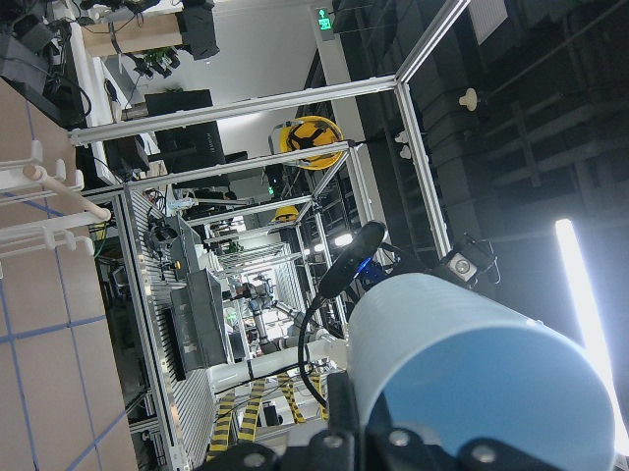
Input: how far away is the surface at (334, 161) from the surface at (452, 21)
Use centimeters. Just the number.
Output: 105.1
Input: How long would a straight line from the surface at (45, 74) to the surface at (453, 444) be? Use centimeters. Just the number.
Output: 120.3
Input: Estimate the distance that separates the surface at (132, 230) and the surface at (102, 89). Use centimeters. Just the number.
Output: 74.1
